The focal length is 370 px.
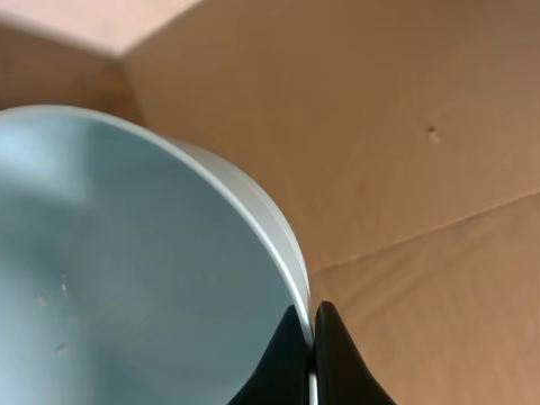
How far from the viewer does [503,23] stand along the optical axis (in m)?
0.376

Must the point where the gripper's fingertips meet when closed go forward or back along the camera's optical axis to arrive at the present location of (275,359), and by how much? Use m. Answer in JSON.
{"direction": "back", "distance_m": 0.030}

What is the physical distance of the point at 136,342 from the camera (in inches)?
5.66

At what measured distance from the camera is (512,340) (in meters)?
0.424

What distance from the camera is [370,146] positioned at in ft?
1.461

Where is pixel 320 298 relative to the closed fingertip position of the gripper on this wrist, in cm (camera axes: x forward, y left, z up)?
(40.7, -6.3, -9.9)

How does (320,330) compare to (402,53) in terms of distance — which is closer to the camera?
(320,330)

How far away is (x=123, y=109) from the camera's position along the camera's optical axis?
0.511m

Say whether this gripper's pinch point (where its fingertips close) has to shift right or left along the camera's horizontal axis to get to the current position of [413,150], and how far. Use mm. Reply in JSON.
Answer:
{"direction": "right", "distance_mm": 167}

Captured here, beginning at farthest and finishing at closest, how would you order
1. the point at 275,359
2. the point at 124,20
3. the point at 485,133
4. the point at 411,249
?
the point at 124,20 > the point at 411,249 > the point at 485,133 > the point at 275,359

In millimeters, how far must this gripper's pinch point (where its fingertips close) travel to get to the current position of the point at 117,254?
78

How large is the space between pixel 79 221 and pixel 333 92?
0.377 metres

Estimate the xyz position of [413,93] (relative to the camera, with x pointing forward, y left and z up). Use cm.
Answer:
(41.9, -17.1, 12.9)

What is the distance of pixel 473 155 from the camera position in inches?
16.05

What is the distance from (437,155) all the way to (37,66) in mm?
460

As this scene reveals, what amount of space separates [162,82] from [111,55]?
0.266 feet

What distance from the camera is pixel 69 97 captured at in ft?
1.434

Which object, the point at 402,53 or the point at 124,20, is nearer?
the point at 402,53

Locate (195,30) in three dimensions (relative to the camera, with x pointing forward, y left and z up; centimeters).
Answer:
(50.1, 10.0, 23.3)

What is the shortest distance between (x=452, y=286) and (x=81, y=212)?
43.8 centimetres

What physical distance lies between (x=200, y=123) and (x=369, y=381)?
49.3cm

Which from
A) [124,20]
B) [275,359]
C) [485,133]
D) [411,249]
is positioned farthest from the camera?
[124,20]

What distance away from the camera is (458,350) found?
0.448m

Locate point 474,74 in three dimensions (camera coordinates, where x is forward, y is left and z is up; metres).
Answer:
(0.394, -0.232, 0.145)

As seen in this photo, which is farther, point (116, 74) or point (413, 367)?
point (116, 74)

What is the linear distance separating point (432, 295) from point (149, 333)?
0.403m

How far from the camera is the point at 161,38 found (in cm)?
52.1
